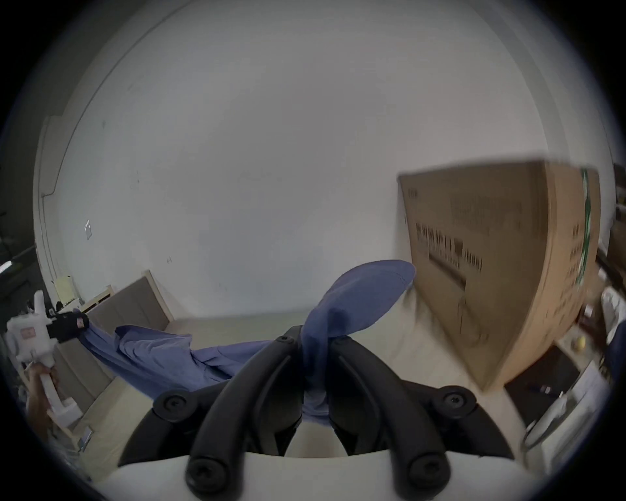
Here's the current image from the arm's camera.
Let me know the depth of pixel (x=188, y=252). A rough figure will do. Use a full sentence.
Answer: From the viewpoint of this photo, pixel (x=188, y=252) is 86 cm away.
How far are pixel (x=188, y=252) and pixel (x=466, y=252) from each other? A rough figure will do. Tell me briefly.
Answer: Straight-line distance, pixel (x=188, y=252) to pixel (x=466, y=252): 116 cm.
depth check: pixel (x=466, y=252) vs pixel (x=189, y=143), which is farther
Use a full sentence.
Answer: When pixel (x=466, y=252) and pixel (x=189, y=143) are compared by camera distance, the farther is pixel (x=189, y=143).
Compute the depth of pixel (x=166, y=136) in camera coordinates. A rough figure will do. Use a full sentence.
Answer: The depth of pixel (x=166, y=136) is 68 cm.
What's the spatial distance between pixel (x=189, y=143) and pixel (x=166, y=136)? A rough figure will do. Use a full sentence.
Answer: As the crow flies, pixel (x=189, y=143) to pixel (x=166, y=136) is 22 cm.
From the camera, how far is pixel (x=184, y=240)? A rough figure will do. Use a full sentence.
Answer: Measured from the camera, pixel (x=184, y=240) is 85 cm away.
